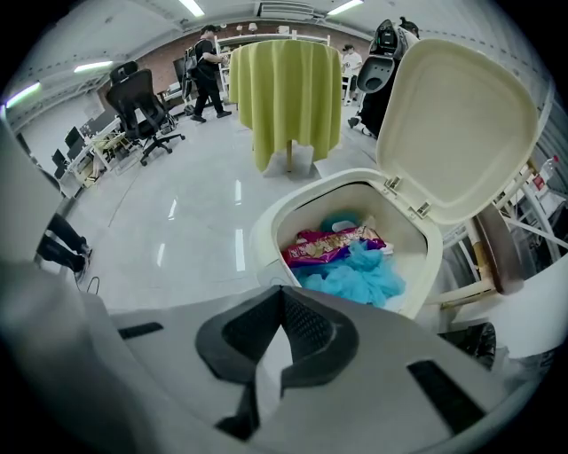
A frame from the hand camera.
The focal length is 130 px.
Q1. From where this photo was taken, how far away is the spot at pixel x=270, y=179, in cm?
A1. 84.7 centimeters

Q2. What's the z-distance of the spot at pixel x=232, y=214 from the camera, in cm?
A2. 70.4 centimeters

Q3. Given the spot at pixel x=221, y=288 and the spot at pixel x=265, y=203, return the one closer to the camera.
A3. The spot at pixel x=221, y=288

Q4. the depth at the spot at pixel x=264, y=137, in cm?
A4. 68.6 centimeters

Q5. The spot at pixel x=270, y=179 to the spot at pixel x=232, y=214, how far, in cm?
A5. 33.7 centimeters

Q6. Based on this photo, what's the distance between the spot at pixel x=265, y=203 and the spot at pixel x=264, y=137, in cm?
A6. 38.1 centimeters

